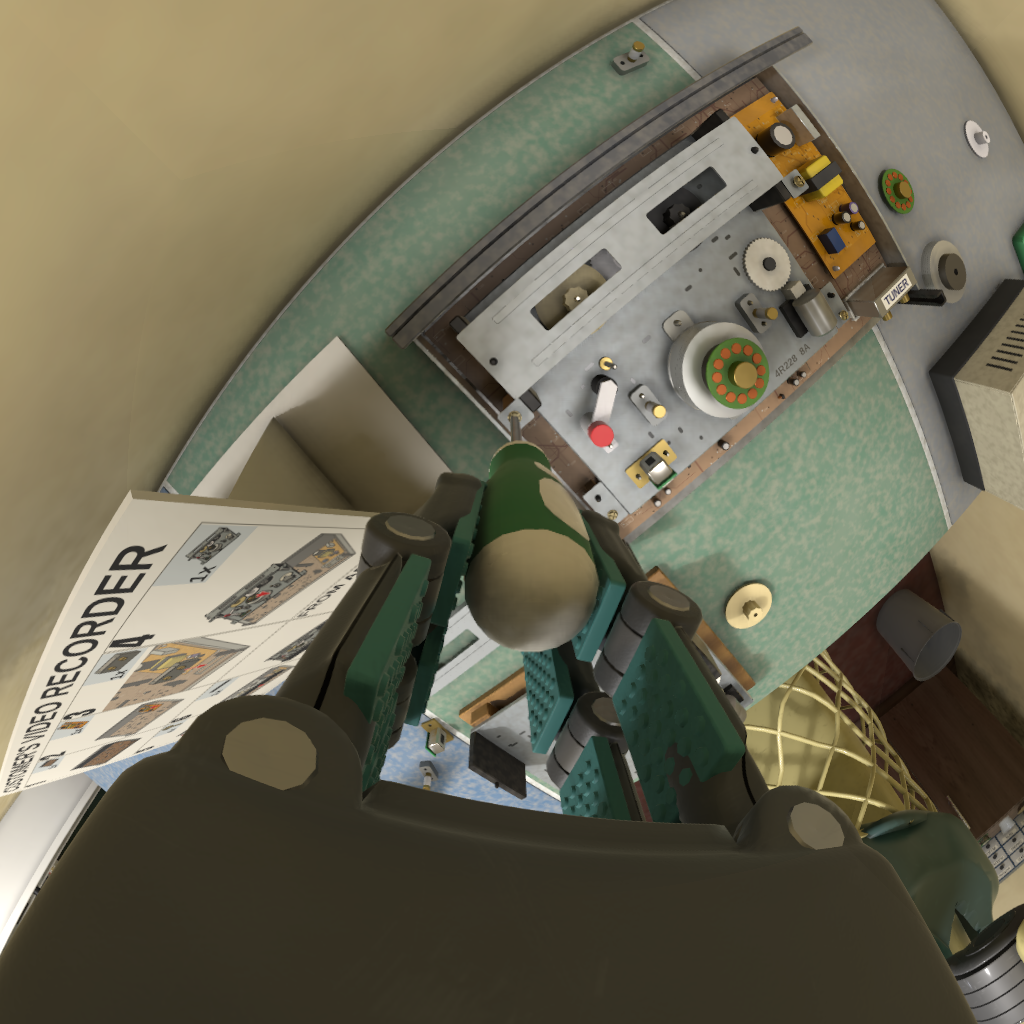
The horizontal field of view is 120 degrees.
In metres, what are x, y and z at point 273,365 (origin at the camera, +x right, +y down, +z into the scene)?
(-0.186, -0.114, 0.341)

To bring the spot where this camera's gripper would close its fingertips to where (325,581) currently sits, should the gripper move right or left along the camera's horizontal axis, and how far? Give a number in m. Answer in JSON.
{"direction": "left", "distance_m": 0.101}

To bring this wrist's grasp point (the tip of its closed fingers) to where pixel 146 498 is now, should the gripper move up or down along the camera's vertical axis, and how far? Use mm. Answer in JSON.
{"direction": "up", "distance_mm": 27}

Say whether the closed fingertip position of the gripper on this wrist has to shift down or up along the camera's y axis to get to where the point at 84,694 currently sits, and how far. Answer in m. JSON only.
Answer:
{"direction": "down", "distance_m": 0.070}

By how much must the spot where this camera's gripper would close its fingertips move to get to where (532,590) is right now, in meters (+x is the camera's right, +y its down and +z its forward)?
(0.005, -0.009, -0.038)

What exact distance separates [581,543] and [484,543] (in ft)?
0.064

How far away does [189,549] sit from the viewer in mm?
140

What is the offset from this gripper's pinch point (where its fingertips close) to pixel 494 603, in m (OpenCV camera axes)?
(-0.002, -0.006, -0.036)

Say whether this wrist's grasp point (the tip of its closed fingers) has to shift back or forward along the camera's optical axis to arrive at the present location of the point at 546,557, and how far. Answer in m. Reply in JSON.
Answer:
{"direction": "back", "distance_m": 0.037}

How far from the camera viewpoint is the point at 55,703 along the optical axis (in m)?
0.155

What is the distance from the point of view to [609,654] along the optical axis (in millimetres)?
93

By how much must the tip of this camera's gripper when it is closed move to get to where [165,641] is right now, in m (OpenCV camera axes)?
(-0.162, 0.038, 0.060)

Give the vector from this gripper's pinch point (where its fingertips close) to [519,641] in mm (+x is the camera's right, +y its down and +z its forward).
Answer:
(3, 2, -34)

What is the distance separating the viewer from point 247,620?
0.233m

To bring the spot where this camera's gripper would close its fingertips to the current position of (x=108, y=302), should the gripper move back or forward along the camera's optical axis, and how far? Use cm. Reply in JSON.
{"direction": "forward", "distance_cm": 2.2}

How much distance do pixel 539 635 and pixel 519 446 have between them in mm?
90

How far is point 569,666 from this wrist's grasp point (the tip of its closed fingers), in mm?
24

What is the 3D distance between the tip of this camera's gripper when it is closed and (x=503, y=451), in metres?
0.062

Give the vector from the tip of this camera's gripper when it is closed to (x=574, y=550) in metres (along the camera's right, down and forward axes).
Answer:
(0.014, -0.016, -0.033)

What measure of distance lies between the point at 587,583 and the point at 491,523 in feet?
0.079
